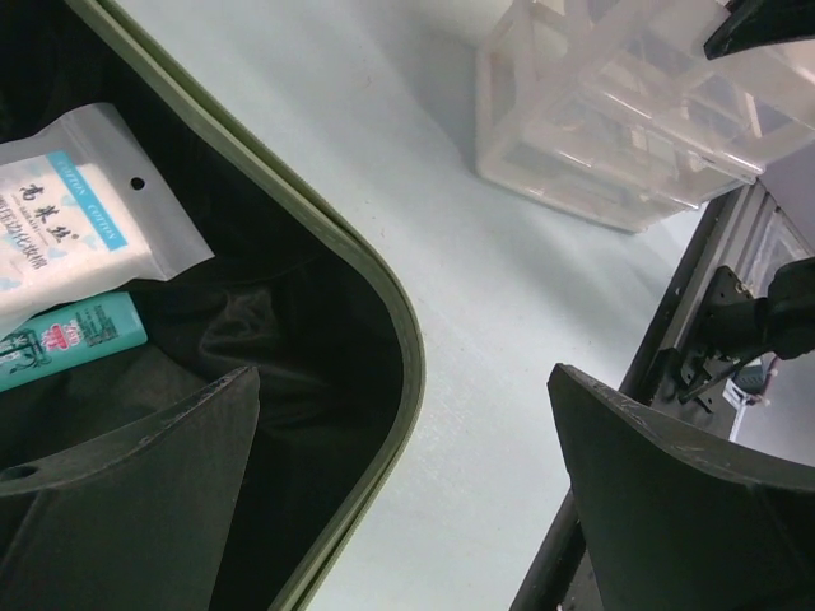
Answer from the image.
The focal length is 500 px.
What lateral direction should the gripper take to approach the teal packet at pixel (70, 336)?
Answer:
left
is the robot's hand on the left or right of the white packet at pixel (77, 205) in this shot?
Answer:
right
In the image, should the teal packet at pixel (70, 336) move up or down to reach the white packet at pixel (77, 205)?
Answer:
up
